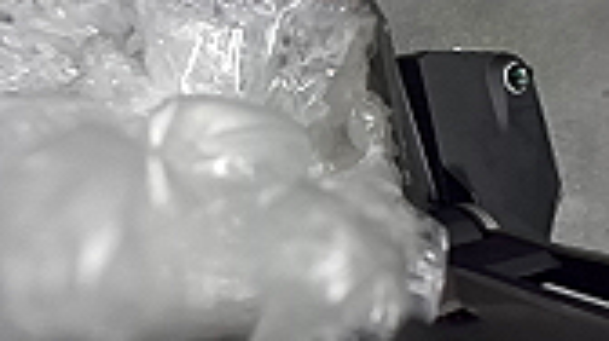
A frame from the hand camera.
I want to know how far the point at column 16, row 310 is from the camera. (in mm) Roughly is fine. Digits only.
150
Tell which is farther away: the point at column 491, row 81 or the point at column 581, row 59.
point at column 581, row 59
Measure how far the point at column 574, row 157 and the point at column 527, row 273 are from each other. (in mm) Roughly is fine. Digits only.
987
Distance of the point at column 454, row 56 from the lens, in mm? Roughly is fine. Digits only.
542
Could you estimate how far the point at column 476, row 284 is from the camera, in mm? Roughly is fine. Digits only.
249
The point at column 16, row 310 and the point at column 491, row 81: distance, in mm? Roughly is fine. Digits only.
634
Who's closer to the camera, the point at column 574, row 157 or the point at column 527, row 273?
point at column 527, row 273
